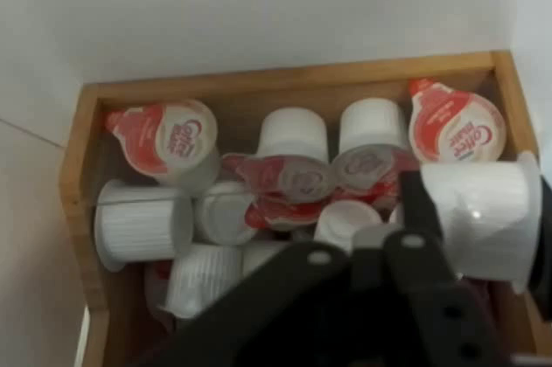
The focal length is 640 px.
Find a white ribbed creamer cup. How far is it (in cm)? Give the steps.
Pixel: (490, 221)
Edge pixels: (479, 162), (492, 280)
Size in the image = √((492 − 479)² + (280 − 162)²) = 119 px
True size ≈ 3.0 cm
Depth = focal length × true size / size in the image = 640 × 3.0 / 119 = 16.1 cm
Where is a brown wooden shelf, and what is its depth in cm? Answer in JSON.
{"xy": [296, 79], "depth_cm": 24.8}
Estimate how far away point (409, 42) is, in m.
0.24
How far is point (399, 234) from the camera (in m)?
0.13
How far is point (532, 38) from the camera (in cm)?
24.4
